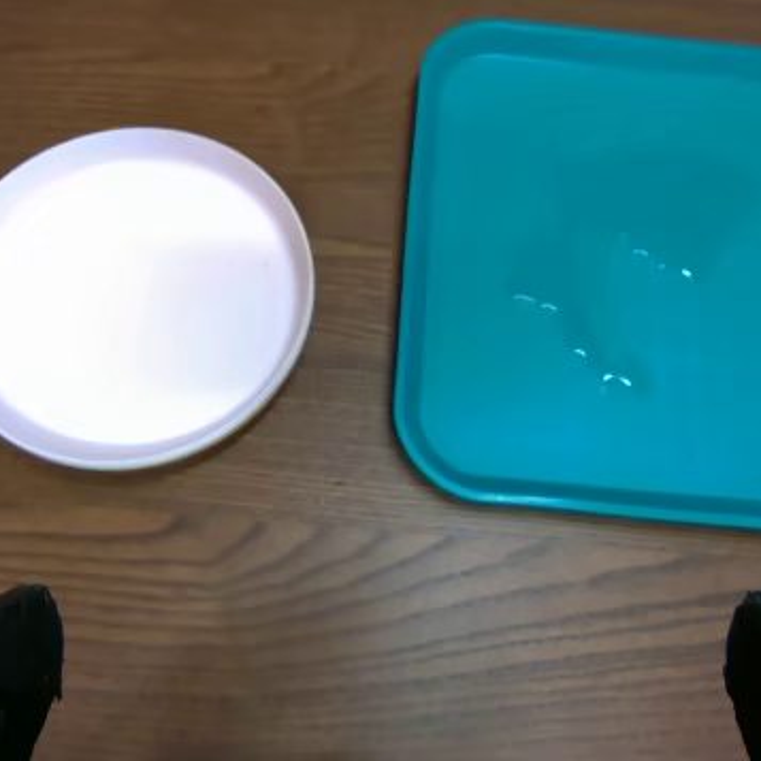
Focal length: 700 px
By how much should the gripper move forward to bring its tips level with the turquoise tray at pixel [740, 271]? That'd be 12.3 inches.
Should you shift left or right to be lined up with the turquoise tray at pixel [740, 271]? The turquoise tray at pixel [740, 271]? right.
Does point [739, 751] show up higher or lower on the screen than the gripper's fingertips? In the image, point [739, 751] appears lower than the gripper's fingertips.
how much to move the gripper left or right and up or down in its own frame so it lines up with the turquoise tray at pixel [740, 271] The gripper should go 7.8 inches right and 1.8 inches down.
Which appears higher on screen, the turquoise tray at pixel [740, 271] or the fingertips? In the photo, the turquoise tray at pixel [740, 271] appears higher than the fingertips.
